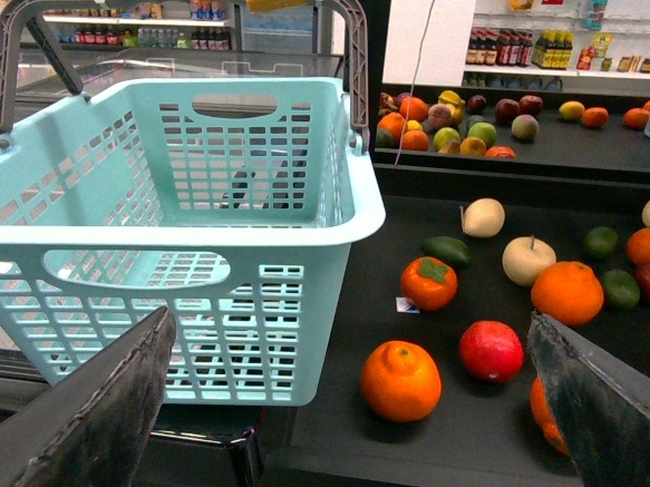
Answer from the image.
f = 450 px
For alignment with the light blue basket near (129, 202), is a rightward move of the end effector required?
No.
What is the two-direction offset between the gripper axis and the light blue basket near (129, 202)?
20.4 cm to the left, 14.2 cm down.
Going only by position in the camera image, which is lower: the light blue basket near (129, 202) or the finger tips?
The finger tips.
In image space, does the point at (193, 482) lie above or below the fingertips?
Below.
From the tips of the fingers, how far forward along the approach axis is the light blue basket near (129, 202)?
~35.4 cm.
